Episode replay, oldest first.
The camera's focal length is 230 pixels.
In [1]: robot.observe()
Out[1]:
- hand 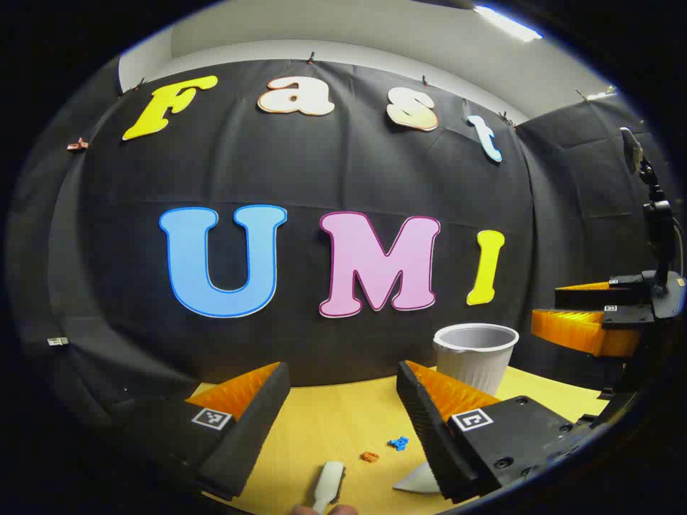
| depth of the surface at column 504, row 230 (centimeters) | 75.1 |
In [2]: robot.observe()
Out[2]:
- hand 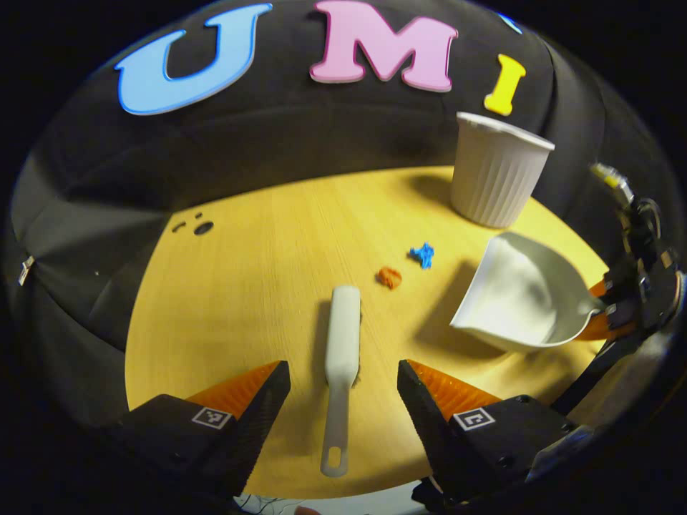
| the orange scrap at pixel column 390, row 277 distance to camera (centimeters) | 31.6 |
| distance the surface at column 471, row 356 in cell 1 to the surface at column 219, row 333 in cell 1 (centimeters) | 60.6 |
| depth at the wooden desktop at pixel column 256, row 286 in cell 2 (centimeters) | 32.4 |
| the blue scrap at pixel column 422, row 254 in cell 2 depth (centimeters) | 34.8 |
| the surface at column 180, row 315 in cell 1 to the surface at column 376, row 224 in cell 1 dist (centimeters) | 59.2 |
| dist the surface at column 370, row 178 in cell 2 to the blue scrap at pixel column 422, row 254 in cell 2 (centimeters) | 31.1 |
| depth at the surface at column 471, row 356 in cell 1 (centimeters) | 39.1 |
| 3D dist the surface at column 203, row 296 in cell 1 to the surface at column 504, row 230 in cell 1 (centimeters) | 105.2 |
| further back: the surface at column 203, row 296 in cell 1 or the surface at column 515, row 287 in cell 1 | surface at column 515, row 287 in cell 1 |
